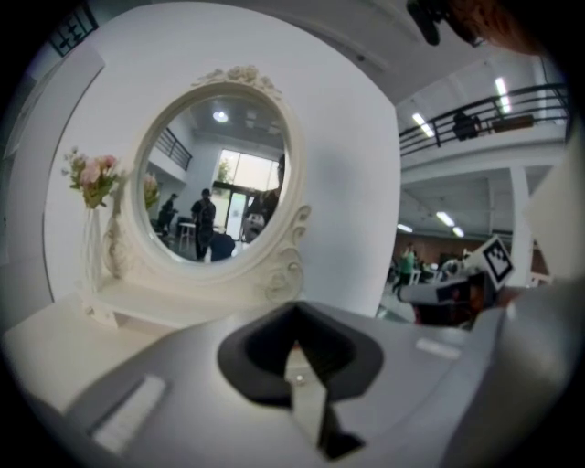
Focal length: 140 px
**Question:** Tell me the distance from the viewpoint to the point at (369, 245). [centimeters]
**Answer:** about 53.8 cm

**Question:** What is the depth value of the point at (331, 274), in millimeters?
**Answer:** about 487 mm

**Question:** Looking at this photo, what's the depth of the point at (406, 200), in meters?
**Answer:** about 2.915 m

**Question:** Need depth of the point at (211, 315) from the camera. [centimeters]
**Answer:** about 29.3 cm

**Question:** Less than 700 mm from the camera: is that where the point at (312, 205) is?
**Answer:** yes

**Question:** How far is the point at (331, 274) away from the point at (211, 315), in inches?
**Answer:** about 15.9 in

